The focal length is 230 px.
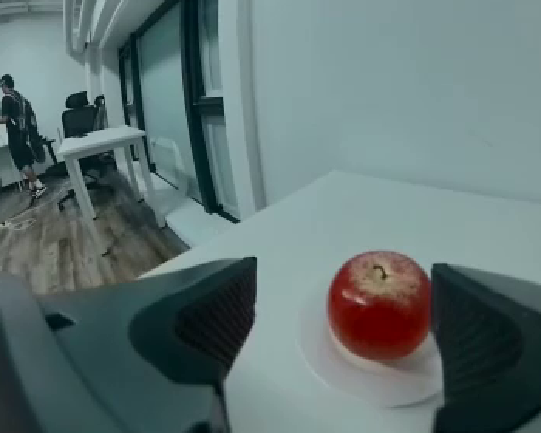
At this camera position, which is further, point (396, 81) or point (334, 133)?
point (334, 133)

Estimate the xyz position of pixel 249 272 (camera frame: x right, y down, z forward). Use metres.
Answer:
(-0.008, 0.022, 0.097)

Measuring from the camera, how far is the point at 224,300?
3.25 inches

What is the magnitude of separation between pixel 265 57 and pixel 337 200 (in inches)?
18.99

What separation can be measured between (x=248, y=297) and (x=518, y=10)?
1.669 ft

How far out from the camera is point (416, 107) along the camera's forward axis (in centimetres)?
34.9

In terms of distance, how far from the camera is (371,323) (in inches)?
5.26

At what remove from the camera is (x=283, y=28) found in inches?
19.49

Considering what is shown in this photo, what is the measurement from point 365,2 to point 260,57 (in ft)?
1.199

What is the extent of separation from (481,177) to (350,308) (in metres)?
0.394

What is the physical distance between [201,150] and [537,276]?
5.988 ft

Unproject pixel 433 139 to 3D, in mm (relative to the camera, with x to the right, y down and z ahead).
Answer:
(307, -134, 354)

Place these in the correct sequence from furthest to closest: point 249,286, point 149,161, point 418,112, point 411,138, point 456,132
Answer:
point 149,161, point 411,138, point 418,112, point 456,132, point 249,286

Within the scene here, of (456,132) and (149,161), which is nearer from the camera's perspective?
(456,132)

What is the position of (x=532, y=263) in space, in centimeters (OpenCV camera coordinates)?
(30.1, 8.7, 17.8)

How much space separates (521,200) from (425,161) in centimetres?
20.5

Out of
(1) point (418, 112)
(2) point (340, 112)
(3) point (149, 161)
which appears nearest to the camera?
(1) point (418, 112)

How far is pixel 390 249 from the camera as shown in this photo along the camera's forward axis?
11.19 inches

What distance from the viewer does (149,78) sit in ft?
7.457

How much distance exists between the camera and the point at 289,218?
0.393 metres

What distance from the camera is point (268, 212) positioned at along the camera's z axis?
1.373ft

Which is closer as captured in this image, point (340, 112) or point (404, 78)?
point (404, 78)

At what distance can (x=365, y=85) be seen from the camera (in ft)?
1.333
